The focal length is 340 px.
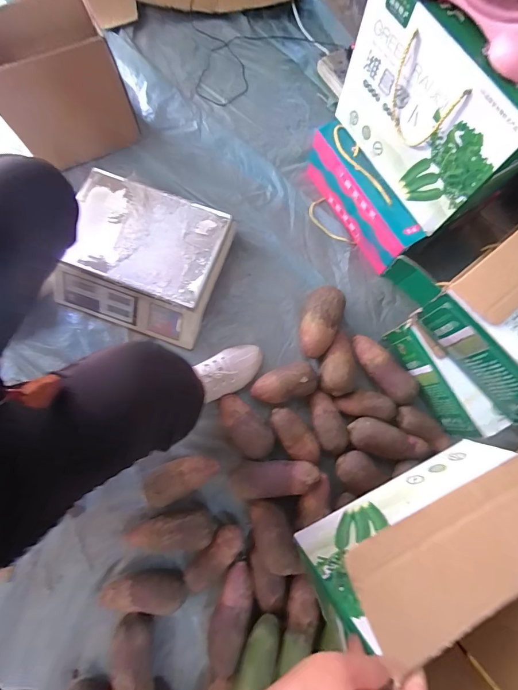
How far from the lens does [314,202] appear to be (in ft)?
2.83

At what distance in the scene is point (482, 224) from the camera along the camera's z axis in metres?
0.84

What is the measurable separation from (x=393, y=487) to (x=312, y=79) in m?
1.07

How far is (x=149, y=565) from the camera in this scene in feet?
2.29

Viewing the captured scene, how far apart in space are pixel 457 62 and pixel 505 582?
652 millimetres

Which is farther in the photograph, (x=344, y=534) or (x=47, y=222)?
(x=47, y=222)

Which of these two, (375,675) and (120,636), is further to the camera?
(120,636)

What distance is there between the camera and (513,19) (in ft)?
1.45

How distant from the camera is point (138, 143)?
0.90 meters

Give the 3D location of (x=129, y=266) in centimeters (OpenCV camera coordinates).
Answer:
(-27.6, -16.8, 72.4)

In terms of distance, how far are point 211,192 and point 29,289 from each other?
1.604 ft

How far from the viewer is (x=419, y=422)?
0.72 metres

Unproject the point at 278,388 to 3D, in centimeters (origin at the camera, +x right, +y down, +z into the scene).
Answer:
(4.2, 9.2, 71.6)

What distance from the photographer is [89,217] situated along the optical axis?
749 mm

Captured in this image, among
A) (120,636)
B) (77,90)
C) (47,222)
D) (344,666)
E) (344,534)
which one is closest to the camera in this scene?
(344,666)

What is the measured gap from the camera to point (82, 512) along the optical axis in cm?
72.3

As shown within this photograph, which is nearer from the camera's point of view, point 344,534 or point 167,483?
point 344,534

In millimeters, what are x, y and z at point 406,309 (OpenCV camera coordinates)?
(357, -87, 822)

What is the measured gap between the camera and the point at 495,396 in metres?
0.61

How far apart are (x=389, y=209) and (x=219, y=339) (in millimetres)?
470

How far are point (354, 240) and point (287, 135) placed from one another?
35.9 centimetres

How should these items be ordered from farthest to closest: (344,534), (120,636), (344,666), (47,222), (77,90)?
(77,90) → (120,636) → (47,222) → (344,534) → (344,666)

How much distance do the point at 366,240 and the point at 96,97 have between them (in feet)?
2.18
